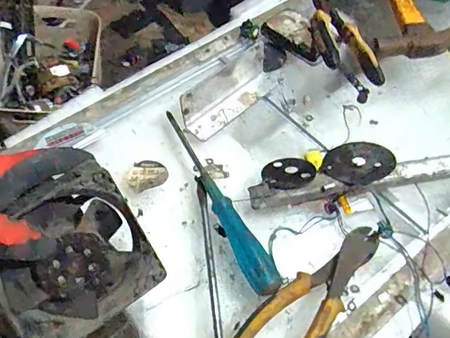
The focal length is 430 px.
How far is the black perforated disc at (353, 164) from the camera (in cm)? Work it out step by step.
Edges: (321, 164), (396, 164)
Physical size ≈ 8.0 cm
Apparent size = 396 - 321 = 75 px
Distance = focal length · physical size / apparent size = 430 · 8.0 / 75 = 45.9 cm
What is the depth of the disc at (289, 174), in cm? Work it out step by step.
Edges: (261, 176), (316, 170)
Physical size ≈ 5.9 cm
Apparent size = √((316 - 261)² + (176 - 170)²) = 55 px
Distance = focal length · physical size / apparent size = 430 · 5.9 / 55 = 46.1 cm
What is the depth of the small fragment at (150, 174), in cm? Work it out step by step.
Edges: (127, 175), (168, 175)
Physical size ≈ 4.6 cm
Apparent size = 168 - 127 = 41 px
Distance = focal length · physical size / apparent size = 430 · 4.6 / 41 = 48.2 cm
